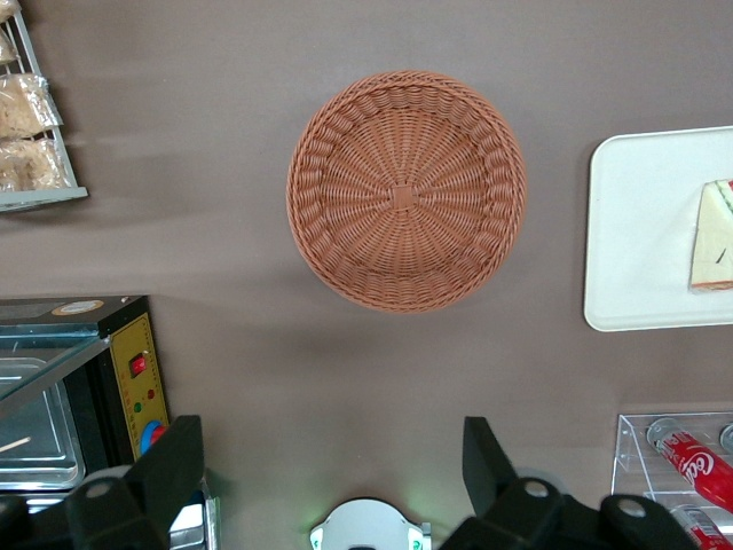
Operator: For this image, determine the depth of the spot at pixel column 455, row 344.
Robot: That's 649 mm.
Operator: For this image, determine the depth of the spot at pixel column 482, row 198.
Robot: That's 576 mm.
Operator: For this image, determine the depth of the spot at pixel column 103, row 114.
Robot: That's 587 mm.
